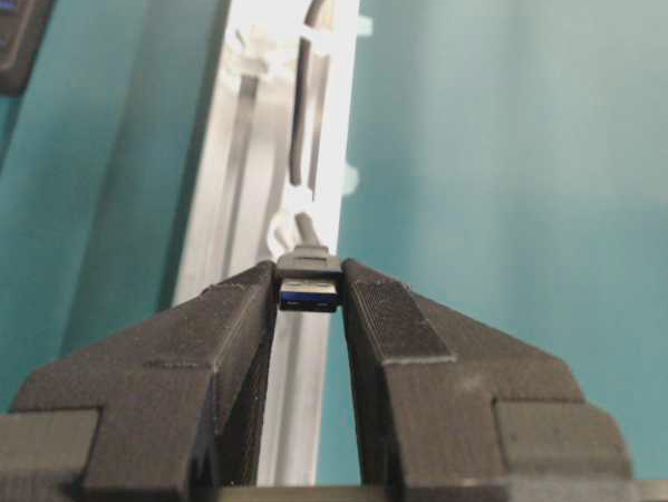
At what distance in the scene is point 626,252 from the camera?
327mm

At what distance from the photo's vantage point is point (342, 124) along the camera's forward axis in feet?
1.044

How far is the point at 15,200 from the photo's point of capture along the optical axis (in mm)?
301

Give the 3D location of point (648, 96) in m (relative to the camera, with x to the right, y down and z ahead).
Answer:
(0.163, -0.080, 0.367)

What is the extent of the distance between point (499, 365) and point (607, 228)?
0.270m

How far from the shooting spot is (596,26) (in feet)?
1.259

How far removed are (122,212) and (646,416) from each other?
0.237m

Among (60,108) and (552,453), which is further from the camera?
(60,108)

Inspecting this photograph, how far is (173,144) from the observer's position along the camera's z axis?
1.059 feet

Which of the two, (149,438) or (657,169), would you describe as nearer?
(149,438)

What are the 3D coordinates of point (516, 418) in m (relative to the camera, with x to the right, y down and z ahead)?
(0.019, 0.018, 0.076)

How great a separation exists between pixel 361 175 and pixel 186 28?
0.118 metres

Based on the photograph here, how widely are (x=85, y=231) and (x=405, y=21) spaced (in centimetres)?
19.5

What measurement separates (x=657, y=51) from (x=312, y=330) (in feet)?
0.821

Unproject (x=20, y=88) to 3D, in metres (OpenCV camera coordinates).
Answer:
(-0.144, -0.075, 0.323)

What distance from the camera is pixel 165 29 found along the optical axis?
350 mm

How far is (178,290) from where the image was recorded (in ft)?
0.909

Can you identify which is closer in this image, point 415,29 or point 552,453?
point 552,453

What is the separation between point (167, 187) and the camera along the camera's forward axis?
1.026ft

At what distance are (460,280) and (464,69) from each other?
11.8cm

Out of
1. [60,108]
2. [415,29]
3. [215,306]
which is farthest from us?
[415,29]

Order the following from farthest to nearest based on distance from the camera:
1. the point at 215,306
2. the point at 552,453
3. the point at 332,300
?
the point at 332,300
the point at 215,306
the point at 552,453

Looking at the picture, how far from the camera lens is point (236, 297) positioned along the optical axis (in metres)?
0.120
